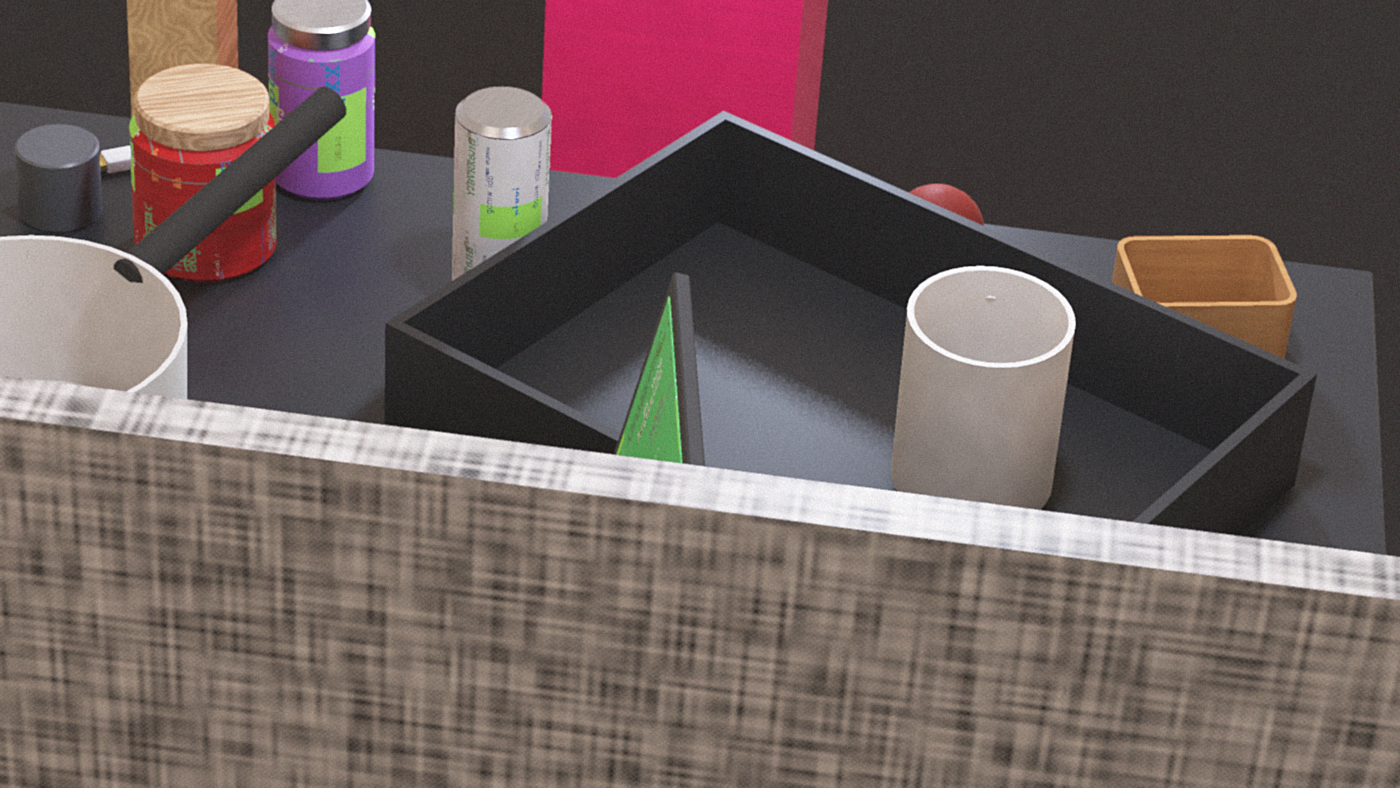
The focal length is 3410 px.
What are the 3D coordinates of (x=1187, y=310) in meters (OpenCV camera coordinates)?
(0.275, -0.047, 1.920)

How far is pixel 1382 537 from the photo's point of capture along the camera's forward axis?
6.034ft

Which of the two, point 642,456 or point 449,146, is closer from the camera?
point 642,456

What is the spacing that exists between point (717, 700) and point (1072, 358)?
0.94 metres

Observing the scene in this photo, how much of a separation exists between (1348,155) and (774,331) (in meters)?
2.07

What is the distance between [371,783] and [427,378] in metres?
0.77

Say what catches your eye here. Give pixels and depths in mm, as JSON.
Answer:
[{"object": "can", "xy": [498, 172], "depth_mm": 1882}, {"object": "jar", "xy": [191, 152], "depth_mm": 1916}]

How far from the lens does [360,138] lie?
2030mm

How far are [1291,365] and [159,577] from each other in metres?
0.95

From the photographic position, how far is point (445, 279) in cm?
198.7

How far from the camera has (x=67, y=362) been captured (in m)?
1.87

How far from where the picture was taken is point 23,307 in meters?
1.85

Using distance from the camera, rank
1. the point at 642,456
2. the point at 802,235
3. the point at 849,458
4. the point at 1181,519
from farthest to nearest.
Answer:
the point at 802,235
the point at 849,458
the point at 1181,519
the point at 642,456

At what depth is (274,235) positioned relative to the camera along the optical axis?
1985 millimetres

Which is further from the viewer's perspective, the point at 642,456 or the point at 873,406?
the point at 873,406

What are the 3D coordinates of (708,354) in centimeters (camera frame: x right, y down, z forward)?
(0.5, -2.2, 193.5)

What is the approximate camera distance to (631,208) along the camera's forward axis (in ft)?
6.43

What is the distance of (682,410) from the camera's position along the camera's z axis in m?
1.54
